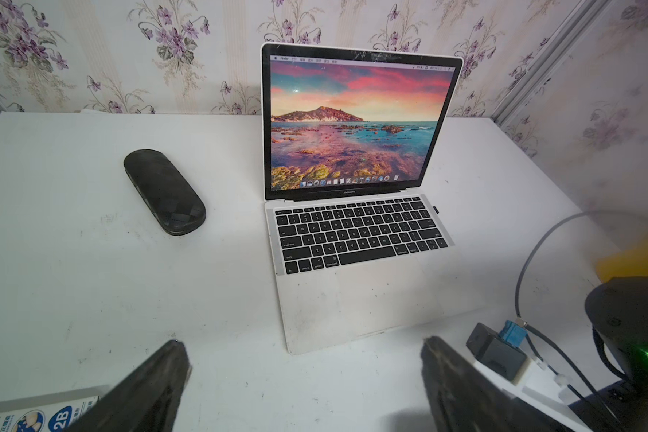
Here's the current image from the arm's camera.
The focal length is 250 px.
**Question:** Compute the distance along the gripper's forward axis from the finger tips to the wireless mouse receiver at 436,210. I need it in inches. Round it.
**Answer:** 13

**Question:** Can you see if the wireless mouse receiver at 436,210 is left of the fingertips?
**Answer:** no

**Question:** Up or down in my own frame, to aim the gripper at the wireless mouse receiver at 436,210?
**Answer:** down

